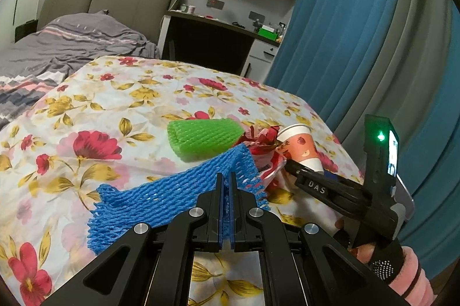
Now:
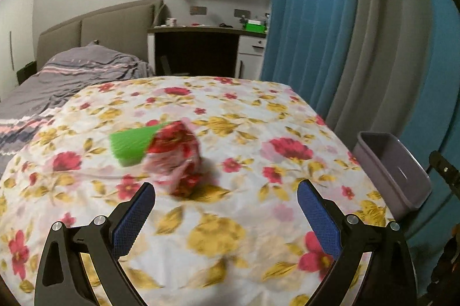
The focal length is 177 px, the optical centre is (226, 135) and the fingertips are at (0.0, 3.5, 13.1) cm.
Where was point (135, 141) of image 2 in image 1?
[207, 136]
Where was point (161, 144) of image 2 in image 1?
[261, 146]
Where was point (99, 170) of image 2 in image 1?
[156, 164]
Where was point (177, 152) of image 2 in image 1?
[267, 156]
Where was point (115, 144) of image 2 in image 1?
[185, 134]
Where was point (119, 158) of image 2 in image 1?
[185, 152]
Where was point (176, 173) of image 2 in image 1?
[266, 176]
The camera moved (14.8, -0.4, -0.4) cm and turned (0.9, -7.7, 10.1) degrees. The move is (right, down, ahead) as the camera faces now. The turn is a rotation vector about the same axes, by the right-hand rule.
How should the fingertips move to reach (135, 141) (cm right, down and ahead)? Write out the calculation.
In image 1: (207, 136)
Lens distortion: too large to triangulate
Estimated depth ≈ 25.0 cm
Right of the camera ≈ -14.2 cm
Down from the camera ≈ 1.1 cm
From the fingertips = (right, down, depth) − fingertips = (-14.2, 1.1, 25.0) − (0.0, 3.5, 13.1) = (-14.2, -2.4, 11.9) cm
Would the fingertips close on that exact spot? no
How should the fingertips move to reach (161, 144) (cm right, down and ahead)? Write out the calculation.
In image 1: (261, 146)
Lens distortion: small
With the camera's turn undone = (261, 146) rotated by (-0.9, 7.7, -10.1) degrees = (288, 141)
Parallax in x = 288 − 161 = 127 px
Pixels from centre = 288 − 226 = 62 px
Depth = (focal length × move right − pixels from centre × move ahead) / parallax = (177 × 14.8 − 62 × (-0.4)) / 127 = (2619.6 − (-24.8)) / 127 = 2644.4 / 127 = 20.8 cm
Right of the camera ≈ -8.0 cm
Down from the camera ≈ 1.1 cm
From the fingertips = (right, down, depth) − fingertips = (-8.0, 1.1, 20.8) − (0.0, 3.5, 13.1) = (-8.0, -2.4, 7.7) cm
Would the fingertips close on that exact spot? no
